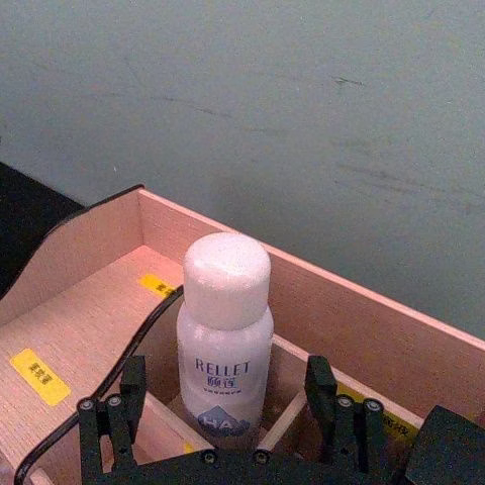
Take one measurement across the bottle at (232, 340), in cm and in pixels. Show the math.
Actual size ≈ 4.0 cm
Opposite edges: (178, 340), (271, 340)
Size in the image = 271 - 178 = 93 px
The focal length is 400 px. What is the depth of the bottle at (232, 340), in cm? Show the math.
Distance from the camera = focal length × actual size / size in the image = 400 × 4.0 / 93 = 17.2 cm
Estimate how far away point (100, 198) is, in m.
0.555
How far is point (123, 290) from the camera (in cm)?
30.3
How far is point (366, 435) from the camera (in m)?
0.125
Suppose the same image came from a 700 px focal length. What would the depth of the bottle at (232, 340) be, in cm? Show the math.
Distance from the camera = focal length × actual size / size in the image = 700 × 4.0 / 93 = 30.1 cm
